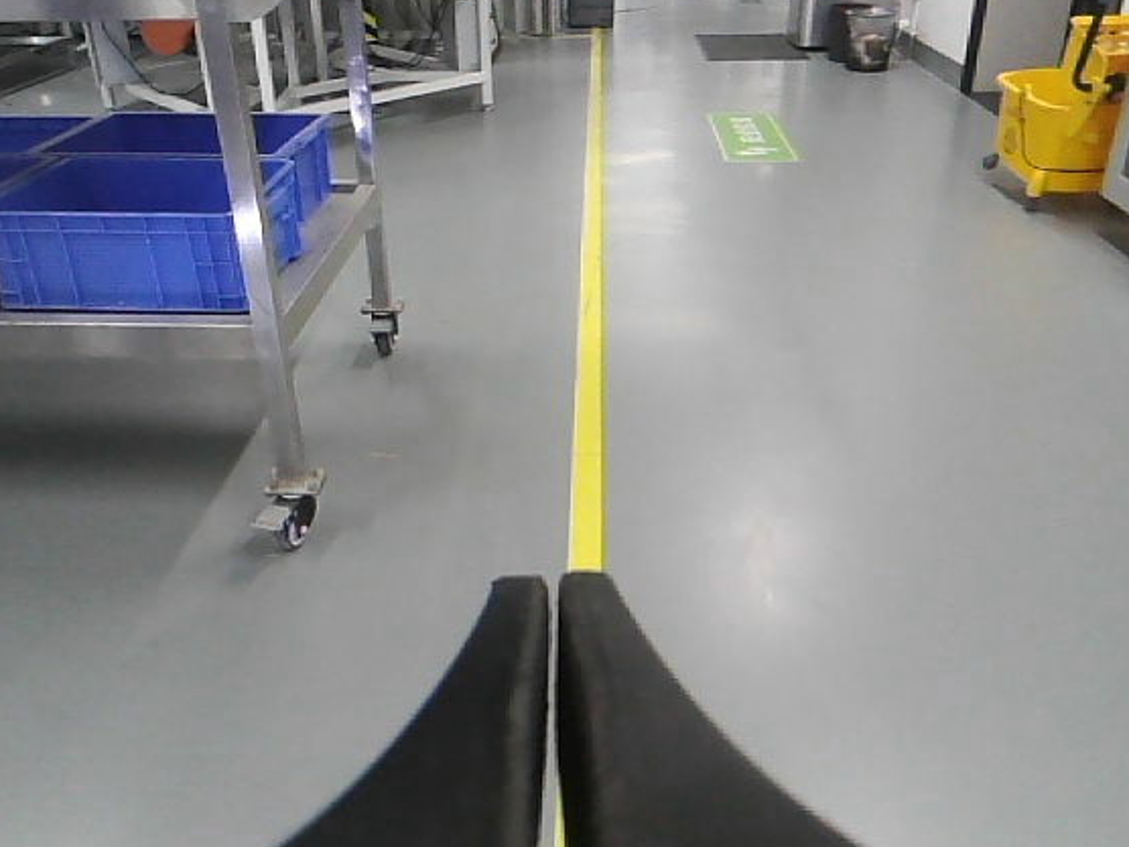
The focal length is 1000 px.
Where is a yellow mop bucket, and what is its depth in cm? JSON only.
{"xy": [1065, 104], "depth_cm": 306.5}
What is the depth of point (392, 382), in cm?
221.0
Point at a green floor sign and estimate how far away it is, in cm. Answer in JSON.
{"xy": [752, 133], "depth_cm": 403.9}
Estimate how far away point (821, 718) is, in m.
1.332
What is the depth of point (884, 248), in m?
2.881
